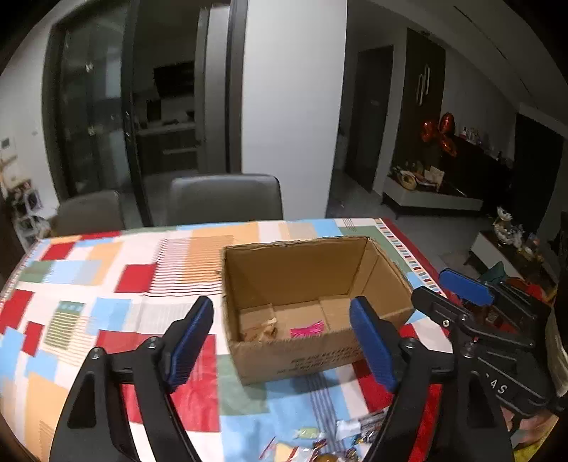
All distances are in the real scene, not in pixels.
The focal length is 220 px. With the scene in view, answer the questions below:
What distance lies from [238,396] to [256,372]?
0.246ft

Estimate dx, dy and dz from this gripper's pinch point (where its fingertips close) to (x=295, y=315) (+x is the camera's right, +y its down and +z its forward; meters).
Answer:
(0.025, 0.098, 0.246)

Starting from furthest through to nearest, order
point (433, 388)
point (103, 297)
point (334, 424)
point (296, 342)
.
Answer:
point (103, 297), point (433, 388), point (334, 424), point (296, 342)

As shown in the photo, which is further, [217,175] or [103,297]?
[217,175]

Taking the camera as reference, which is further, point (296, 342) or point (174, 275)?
point (174, 275)

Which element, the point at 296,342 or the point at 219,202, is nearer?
the point at 296,342

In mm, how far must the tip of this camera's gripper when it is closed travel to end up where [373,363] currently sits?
67

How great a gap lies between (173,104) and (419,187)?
3.678 meters

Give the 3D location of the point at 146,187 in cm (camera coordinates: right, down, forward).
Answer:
(-192.0, -77.6, 261.6)

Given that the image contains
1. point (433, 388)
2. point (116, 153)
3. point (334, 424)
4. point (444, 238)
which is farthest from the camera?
point (444, 238)

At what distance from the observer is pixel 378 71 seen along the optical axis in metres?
2.010

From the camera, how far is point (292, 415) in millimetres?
237

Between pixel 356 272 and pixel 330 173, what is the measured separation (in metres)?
1.165

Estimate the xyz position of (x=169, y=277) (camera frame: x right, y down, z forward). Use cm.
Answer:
(-25.0, 7.9, 43.8)

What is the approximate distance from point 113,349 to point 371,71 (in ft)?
11.571

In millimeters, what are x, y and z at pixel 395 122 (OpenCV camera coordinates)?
(1308, -1368, 1980)

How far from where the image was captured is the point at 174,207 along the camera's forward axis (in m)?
0.639

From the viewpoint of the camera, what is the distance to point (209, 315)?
115mm

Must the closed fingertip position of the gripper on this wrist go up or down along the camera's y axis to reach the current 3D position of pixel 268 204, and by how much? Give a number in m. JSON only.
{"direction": "up", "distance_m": 0.150}

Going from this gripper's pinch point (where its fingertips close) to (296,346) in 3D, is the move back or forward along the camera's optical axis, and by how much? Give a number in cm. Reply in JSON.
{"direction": "forward", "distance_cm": 7.1}

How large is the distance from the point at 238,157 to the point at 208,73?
633mm

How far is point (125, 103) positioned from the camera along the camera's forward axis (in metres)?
0.911

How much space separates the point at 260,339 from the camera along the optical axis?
0.300 m

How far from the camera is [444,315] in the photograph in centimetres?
10.8

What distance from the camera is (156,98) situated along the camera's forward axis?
2.511m

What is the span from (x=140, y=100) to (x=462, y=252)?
4859 millimetres

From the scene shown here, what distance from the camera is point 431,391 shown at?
9.56 inches
